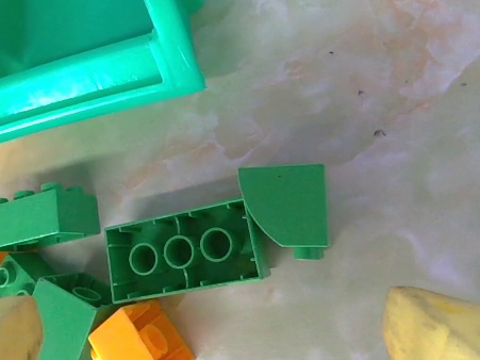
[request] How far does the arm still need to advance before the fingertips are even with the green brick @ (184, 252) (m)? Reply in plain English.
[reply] Estimated 0.070 m.
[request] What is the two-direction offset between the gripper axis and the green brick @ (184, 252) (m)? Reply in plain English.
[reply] Go 0.010 m left and 0.040 m down.
